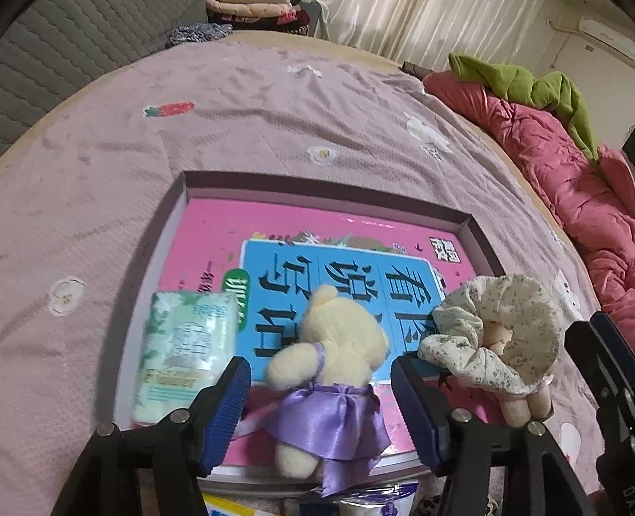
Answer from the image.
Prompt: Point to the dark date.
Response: No dark date in view, so I can't say.

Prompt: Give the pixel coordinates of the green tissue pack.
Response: (x=187, y=348)

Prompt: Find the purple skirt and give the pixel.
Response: (x=332, y=419)

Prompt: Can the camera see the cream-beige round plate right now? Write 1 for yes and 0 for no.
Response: 0

